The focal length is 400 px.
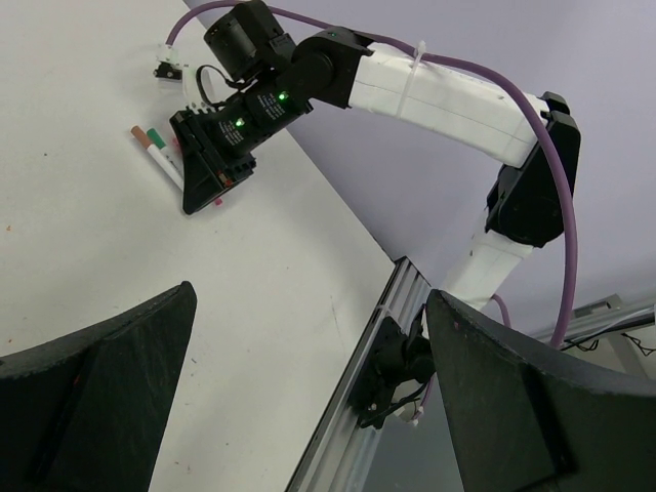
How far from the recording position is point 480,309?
494 mm

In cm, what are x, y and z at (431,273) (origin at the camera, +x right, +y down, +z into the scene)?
(22.8, 5.3, 87.6)

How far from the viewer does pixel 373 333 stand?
67.4cm

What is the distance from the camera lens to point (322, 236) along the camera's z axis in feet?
2.343

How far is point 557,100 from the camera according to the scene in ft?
1.225

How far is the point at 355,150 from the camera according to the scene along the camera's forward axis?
0.797 m

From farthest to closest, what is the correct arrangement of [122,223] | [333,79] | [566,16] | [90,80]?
[566,16] > [90,80] > [122,223] > [333,79]

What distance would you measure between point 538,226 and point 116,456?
1.287 ft

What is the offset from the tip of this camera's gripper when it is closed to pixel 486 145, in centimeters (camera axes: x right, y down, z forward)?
(15.5, -11.4, 22.3)

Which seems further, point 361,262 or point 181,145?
point 361,262

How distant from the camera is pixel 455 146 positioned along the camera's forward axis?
71.8cm

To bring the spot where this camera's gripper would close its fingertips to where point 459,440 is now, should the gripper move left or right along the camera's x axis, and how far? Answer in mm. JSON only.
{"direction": "right", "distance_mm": 43}

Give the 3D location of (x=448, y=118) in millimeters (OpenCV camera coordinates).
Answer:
(113, -121, 370)

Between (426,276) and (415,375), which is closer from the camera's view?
(415,375)

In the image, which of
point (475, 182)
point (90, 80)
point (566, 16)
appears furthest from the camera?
point (475, 182)

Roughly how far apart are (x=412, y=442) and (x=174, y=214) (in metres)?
0.504

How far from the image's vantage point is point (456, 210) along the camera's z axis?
0.779m

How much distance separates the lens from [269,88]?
0.415m

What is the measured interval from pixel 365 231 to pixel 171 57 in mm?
485

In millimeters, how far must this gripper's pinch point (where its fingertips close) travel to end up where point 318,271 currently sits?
518

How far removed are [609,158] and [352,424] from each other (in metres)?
0.581

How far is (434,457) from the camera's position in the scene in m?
0.662

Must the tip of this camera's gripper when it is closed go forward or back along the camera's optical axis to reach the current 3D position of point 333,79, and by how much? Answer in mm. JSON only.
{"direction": "forward", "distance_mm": 225}

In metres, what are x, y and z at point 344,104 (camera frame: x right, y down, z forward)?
(0.018, -0.140, 0.387)

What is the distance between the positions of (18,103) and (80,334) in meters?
0.482

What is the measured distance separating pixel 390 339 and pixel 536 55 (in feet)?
1.662

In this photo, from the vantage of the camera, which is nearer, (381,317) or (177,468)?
(177,468)
